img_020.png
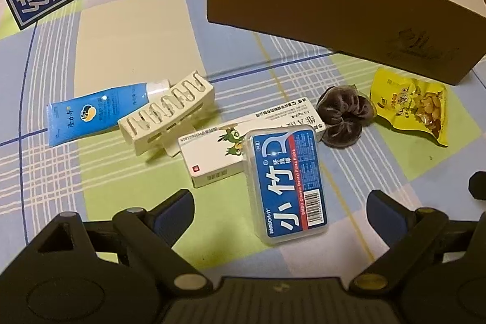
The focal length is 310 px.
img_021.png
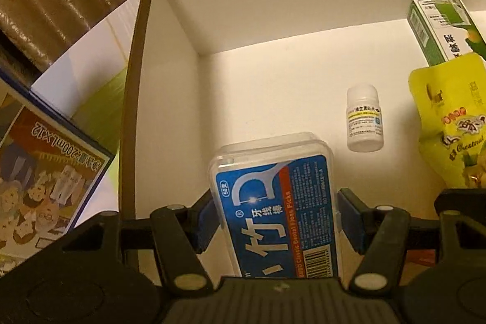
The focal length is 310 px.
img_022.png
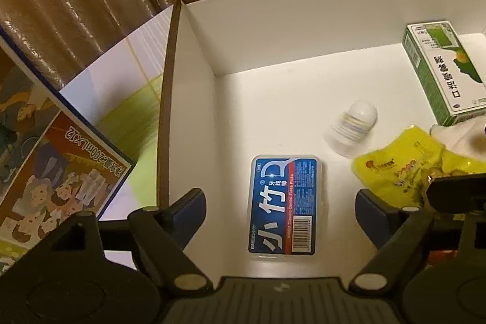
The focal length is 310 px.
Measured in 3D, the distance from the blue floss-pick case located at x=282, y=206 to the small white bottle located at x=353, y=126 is 95mm.
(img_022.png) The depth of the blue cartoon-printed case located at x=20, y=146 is 160mm.
